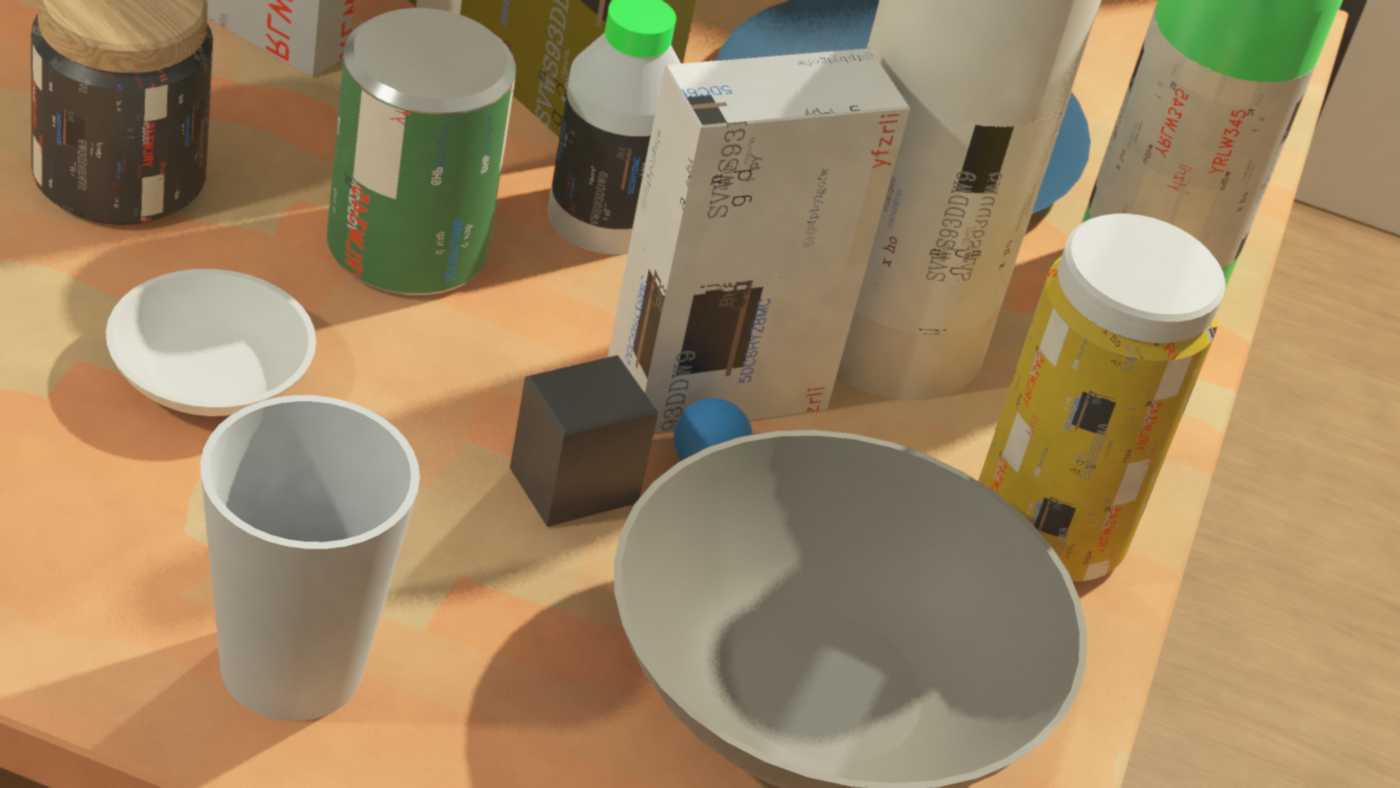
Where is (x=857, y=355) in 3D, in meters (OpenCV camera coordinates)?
(0.070, -0.017, 1.156)

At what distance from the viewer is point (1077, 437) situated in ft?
3.403

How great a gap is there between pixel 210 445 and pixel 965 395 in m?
0.390

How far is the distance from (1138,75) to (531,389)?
325mm

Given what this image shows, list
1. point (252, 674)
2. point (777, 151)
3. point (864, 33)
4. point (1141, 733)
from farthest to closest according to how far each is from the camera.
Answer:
point (1141, 733) → point (864, 33) → point (777, 151) → point (252, 674)

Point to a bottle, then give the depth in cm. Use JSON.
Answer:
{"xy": [610, 126], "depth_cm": 115.9}

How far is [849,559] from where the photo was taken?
3.497ft

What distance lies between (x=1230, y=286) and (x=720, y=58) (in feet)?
0.913

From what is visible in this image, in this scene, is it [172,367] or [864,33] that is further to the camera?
[864,33]

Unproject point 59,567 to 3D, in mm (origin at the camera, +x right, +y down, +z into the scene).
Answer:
(-250, 68, 1010)

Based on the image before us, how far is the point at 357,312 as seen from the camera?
1.148m

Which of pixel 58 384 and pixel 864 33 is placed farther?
pixel 864 33

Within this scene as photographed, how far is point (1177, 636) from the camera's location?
202.3 cm

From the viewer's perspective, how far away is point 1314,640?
204.5cm

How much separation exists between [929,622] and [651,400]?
155mm

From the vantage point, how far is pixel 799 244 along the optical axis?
3.518 feet

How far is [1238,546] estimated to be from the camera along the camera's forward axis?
6.924ft

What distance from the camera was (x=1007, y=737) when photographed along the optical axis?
38.98 inches
